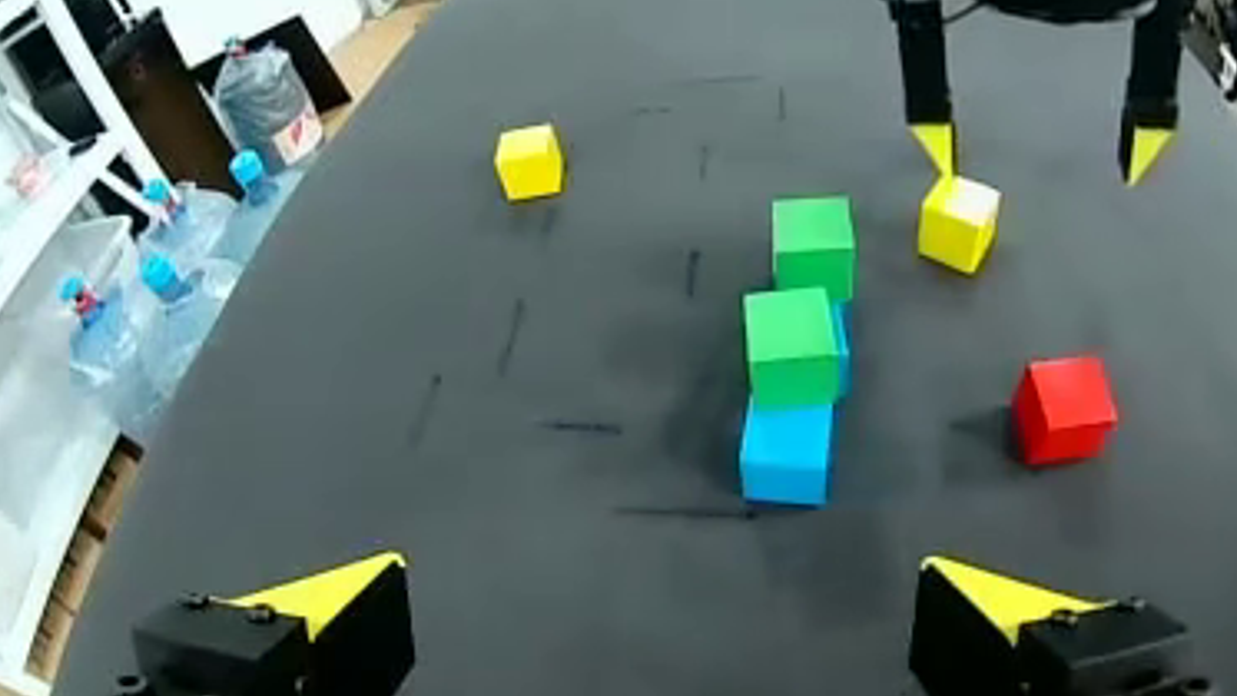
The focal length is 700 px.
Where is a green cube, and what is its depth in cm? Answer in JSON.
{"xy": [794, 349], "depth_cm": 22.4}
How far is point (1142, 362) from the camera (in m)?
0.258
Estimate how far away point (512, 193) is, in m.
0.392
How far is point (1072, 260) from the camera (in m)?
0.303
